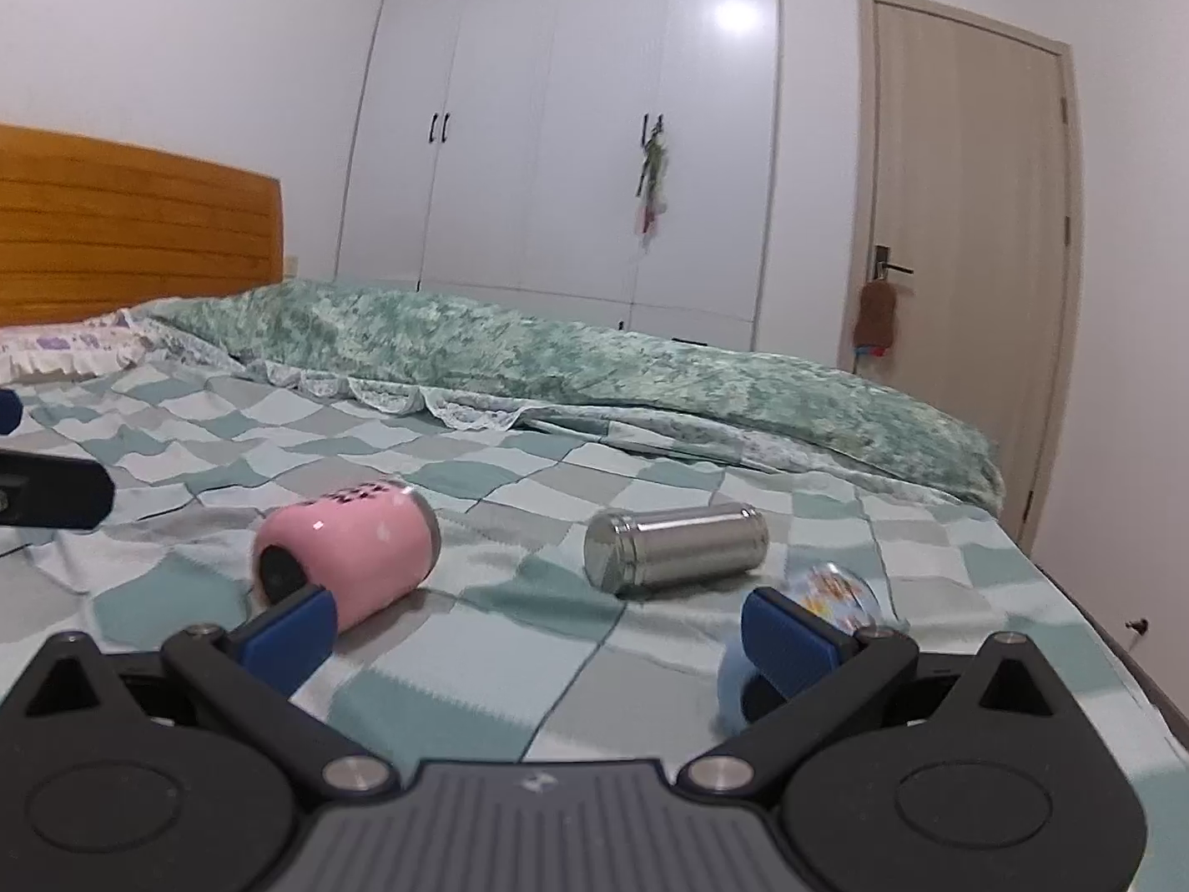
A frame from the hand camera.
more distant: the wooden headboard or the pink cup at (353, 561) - The wooden headboard.
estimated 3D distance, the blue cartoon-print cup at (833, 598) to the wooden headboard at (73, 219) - 179 centimeters.
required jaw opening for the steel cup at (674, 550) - 6 centimeters.
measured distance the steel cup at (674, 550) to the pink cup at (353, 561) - 24 centimeters.
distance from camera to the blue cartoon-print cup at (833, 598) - 30 centimeters.
